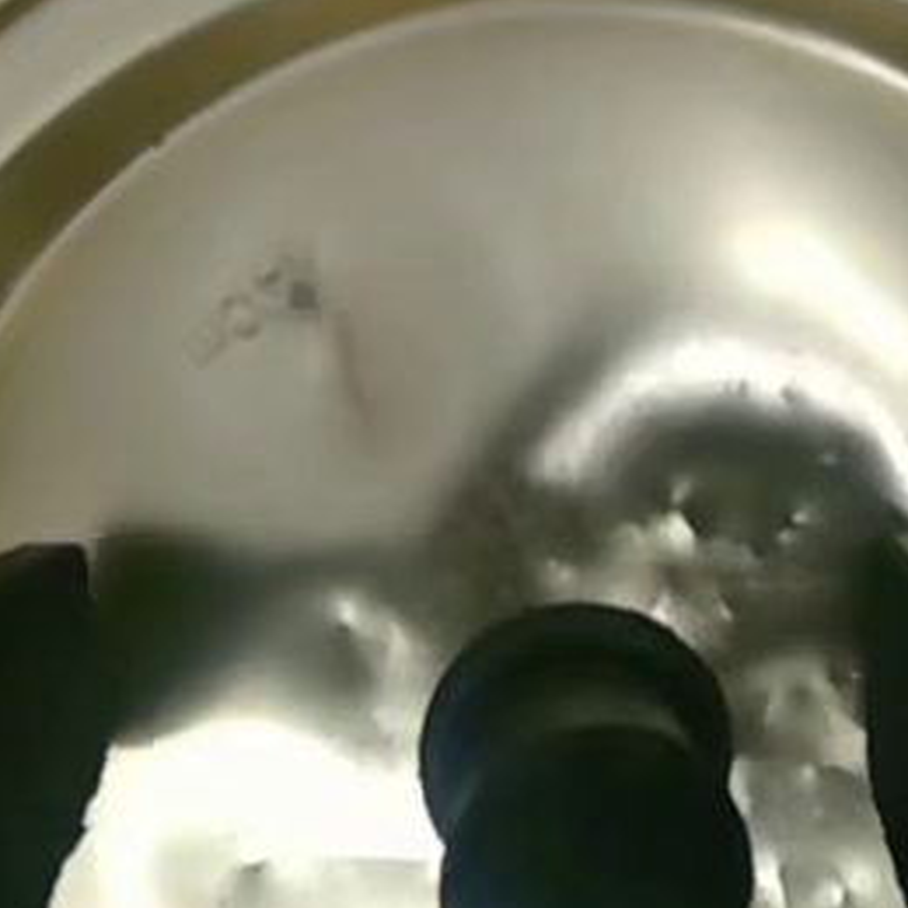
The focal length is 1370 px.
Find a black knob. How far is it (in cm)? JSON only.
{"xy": [584, 822], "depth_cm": 9.6}
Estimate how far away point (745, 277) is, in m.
0.124
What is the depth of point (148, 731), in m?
0.125
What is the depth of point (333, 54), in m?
0.123
